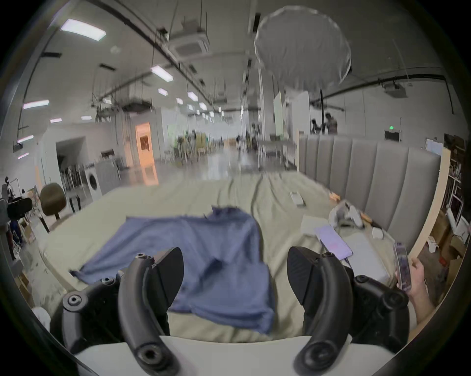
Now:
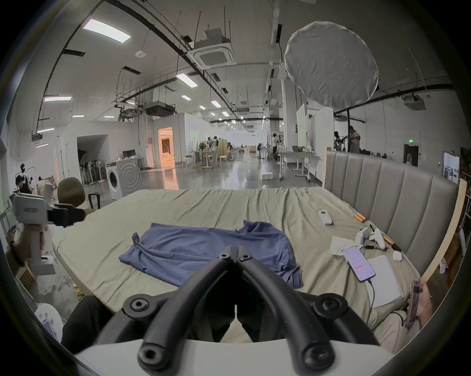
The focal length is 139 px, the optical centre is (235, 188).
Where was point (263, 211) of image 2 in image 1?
[233, 196]
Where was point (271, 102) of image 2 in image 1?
[249, 93]
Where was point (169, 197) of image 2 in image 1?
[145, 191]
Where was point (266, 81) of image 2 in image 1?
[243, 71]
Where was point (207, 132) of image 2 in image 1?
[186, 127]
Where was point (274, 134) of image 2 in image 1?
[253, 125]
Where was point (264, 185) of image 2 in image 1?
[240, 174]
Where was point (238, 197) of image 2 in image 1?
[211, 186]
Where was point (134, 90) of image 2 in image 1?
[110, 88]
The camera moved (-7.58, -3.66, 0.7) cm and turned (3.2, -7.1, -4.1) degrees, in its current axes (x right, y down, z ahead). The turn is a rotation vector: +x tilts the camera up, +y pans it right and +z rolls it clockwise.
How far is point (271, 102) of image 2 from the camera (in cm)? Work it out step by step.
Match in image 1: (249, 93)
Lens distortion: too large to triangulate
Depth by eye ≈ 664.2 cm
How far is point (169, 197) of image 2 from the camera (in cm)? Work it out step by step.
Match in image 1: (145, 191)
Lens distortion: too large to triangulate
Depth by eye ≈ 107.7 cm
